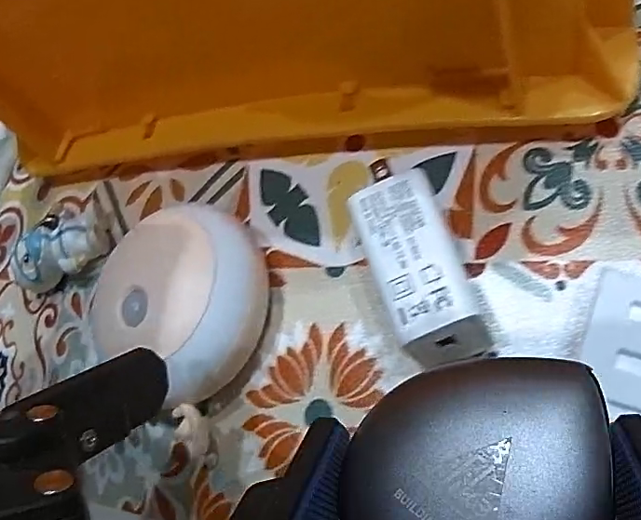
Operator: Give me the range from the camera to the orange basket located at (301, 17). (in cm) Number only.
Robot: 17.0
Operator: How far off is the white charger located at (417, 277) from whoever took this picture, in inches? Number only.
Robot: 5.6
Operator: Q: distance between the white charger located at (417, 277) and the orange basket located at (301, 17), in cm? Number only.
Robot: 9.1
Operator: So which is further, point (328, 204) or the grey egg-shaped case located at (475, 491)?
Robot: point (328, 204)
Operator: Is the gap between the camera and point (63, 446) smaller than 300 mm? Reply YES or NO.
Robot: YES
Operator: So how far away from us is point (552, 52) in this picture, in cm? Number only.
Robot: 16.1
